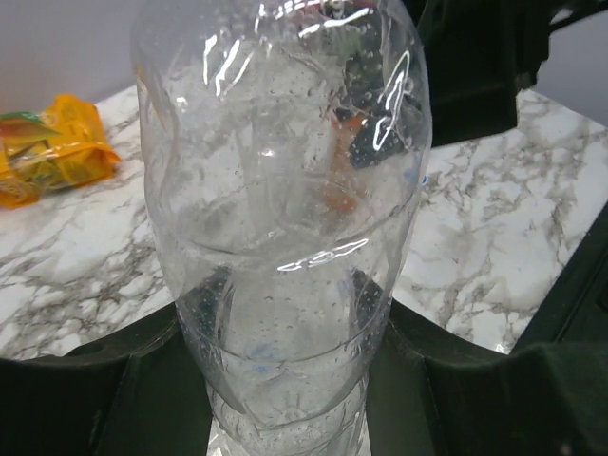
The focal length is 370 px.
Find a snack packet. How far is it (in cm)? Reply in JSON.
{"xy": [53, 149], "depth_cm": 47.6}
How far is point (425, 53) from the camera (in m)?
0.169
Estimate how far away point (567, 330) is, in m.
0.438
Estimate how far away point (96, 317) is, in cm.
42.2
